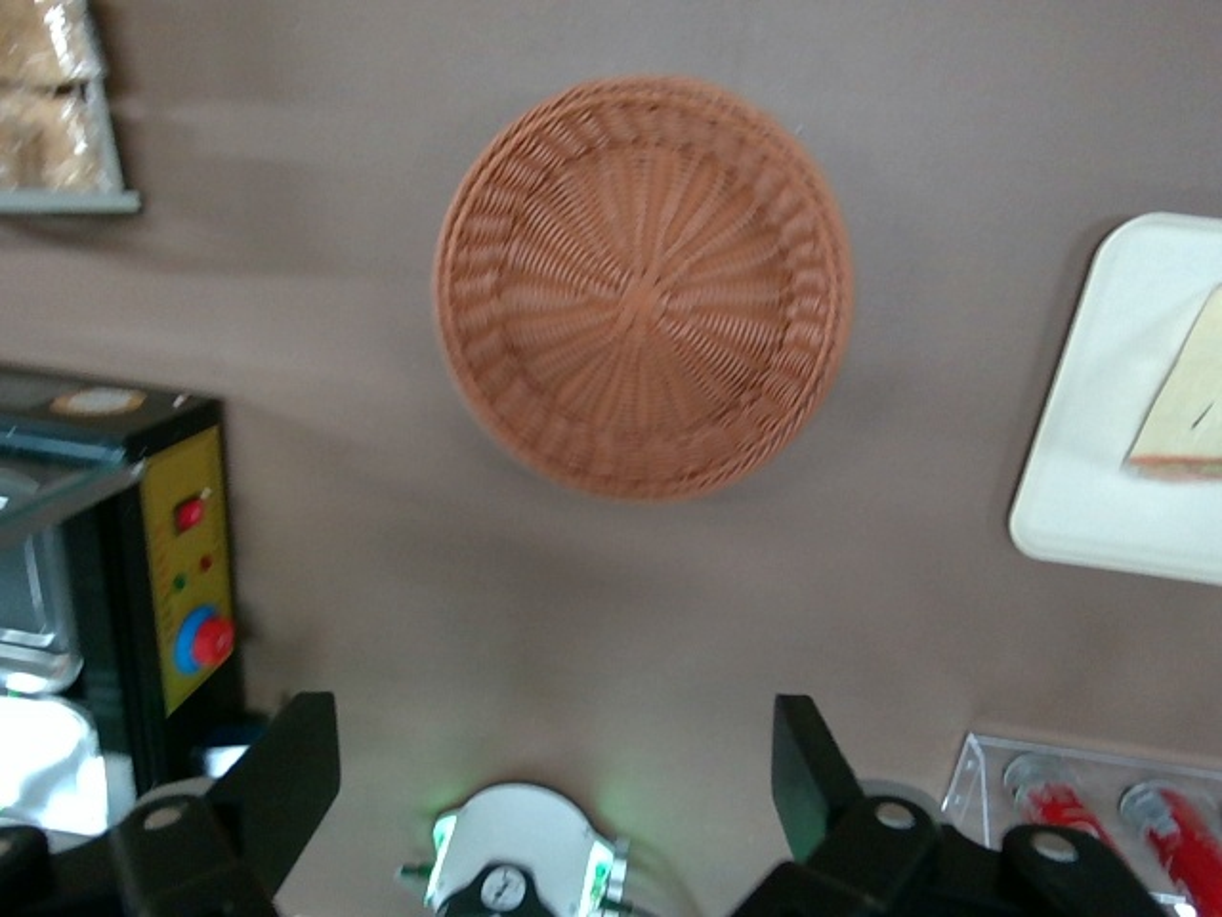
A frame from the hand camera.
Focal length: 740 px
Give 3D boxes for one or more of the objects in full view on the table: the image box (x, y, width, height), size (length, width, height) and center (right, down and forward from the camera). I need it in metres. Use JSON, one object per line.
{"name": "brown wicker basket", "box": [435, 76, 417, 425], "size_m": [0.282, 0.280, 0.061], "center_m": [0.022, -0.114, 0.544]}

